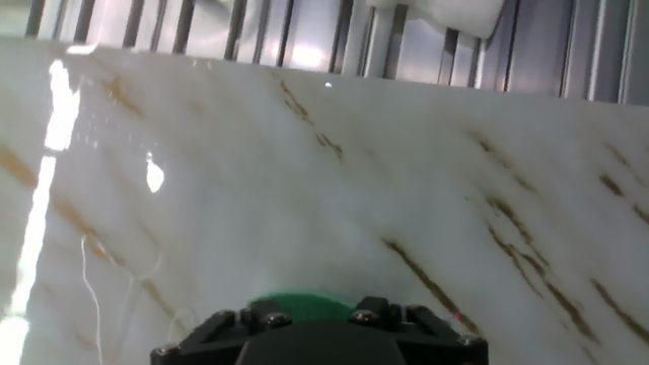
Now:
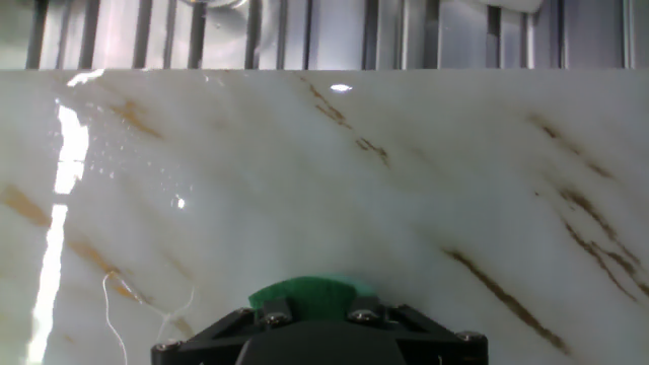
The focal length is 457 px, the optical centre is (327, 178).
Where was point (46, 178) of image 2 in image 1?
[35, 142]
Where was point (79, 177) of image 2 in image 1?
[66, 146]
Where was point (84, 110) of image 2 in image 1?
[75, 80]
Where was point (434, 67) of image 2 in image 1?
[392, 77]
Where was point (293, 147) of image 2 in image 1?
[261, 136]
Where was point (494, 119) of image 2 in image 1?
[440, 129]
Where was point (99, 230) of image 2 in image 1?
[81, 194]
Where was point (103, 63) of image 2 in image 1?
[97, 37]
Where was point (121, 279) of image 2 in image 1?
[97, 241]
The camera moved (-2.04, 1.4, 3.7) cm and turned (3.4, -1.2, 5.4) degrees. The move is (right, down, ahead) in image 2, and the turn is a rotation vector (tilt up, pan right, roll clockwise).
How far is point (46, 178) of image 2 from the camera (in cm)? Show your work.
Match in image 1: (35, 142)
Lens distortion: small
Without the rotation = (35, 142) rotated by (-3.4, 1.2, -5.4) degrees = (48, 196)
Disparity in y = 196 - 178 = 18 px
Pixels from centre = 196 - 178 = 18 px
Depth = (focal length * move down - pixels from centre * move ahead) / disparity = (457 * 1.4 - 18 * 3.7) / 18 = (639.8 - 66.6) / 18 = 573.2 / 18 = 31.8 cm
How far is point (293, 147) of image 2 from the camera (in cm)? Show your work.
Match in image 1: (261, 136)
Lens distortion: small
Without the rotation = (261, 136) rotated by (-3.4, 1.2, -5.4) degrees = (269, 169)
Disparity in x = 269 - 293 = -24 px
Pixels from centre = 269 - 327 = -58 px
Depth = (focal length * move right - pixels from centre * move ahead) / disparity = (457 * (-2.04) - (-58) * 3.7) / (-24) = (-932.28 - (-214.6)) / (-24) = -717.68 / (-24) = 29.9 cm
